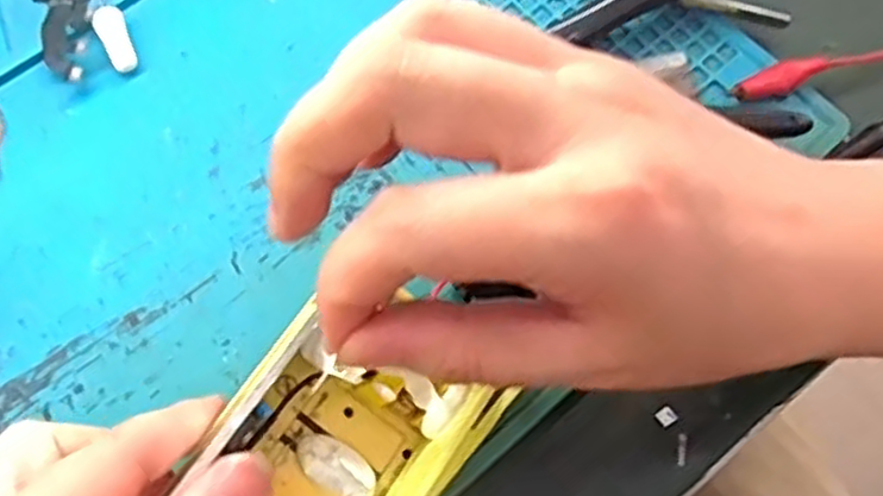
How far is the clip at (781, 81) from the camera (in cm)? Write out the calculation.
Endpoints: (740, 100), (824, 56)
Real size ≈ 3.3 cm
Size in the image = sqrt((824 - 740)^2 + (100 - 56)^2) = 95 px
Focal length ≈ 840 px
Distance from the camera = focal length * real size / size in the image = 840 * 3.3 / 95 = 29.2 cm
